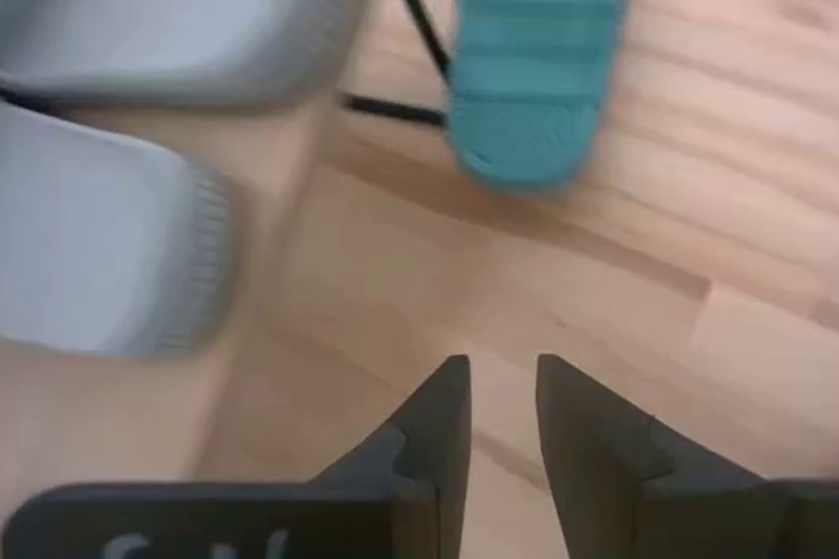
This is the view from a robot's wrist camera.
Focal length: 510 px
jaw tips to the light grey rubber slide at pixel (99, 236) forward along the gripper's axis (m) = 0.075
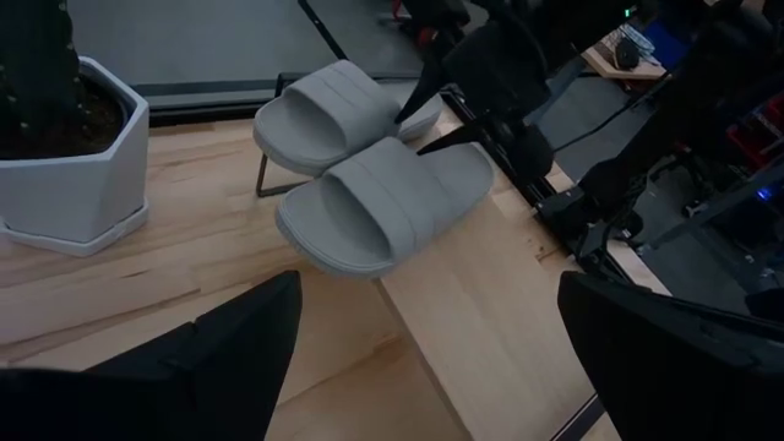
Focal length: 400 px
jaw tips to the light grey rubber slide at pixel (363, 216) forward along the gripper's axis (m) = 0.219
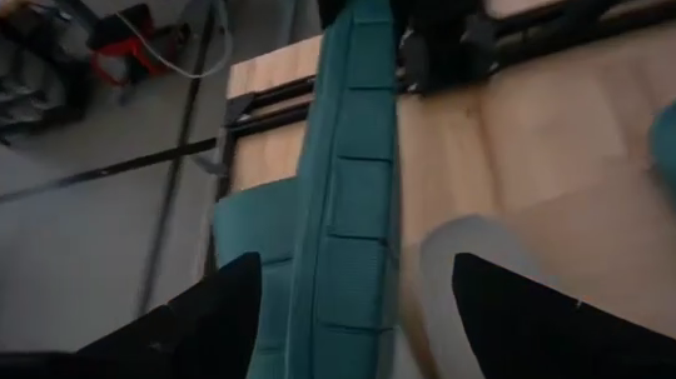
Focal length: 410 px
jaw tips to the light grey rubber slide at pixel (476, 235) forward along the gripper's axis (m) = 0.168
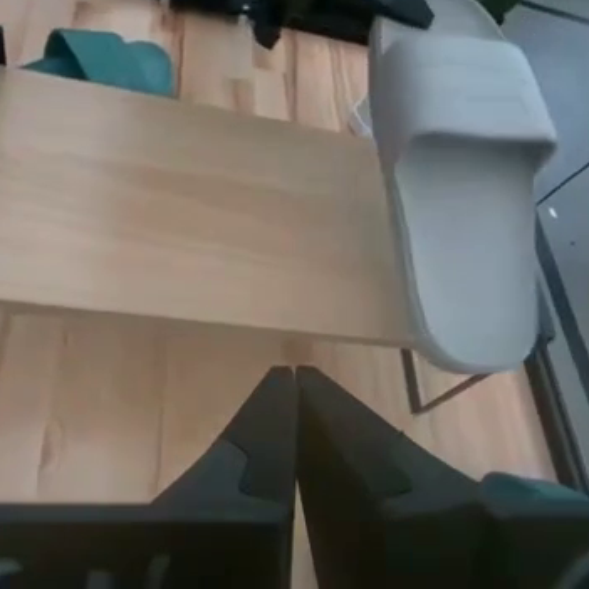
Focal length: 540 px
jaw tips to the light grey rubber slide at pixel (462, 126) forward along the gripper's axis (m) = 0.232
